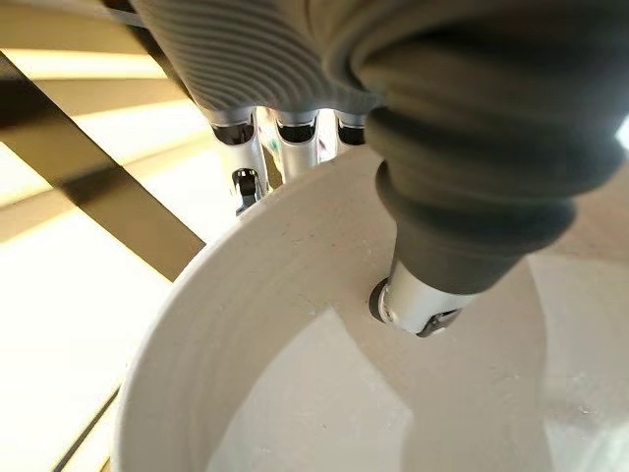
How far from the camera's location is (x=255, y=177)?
14.0 centimetres

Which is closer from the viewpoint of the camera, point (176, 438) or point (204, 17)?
point (204, 17)

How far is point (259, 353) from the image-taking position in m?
0.13

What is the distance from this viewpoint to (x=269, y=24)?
6.2cm

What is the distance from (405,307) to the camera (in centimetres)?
9.1

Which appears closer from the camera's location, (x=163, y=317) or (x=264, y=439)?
(x=163, y=317)

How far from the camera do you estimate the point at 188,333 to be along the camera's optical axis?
3.92 inches

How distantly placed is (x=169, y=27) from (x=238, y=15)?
18mm

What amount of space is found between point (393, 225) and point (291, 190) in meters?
0.04

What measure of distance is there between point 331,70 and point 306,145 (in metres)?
0.08

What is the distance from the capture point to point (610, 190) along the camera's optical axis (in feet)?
0.36

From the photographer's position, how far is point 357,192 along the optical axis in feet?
0.34

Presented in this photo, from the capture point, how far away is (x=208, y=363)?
0.363ft

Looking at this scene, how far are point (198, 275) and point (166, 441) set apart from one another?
0.06 meters

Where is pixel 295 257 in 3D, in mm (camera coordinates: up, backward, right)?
(-1, -112, -10)

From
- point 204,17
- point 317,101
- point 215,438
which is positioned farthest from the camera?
point 215,438

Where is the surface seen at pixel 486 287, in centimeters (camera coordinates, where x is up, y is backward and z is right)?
(-0.8, -7.5, 4.0)
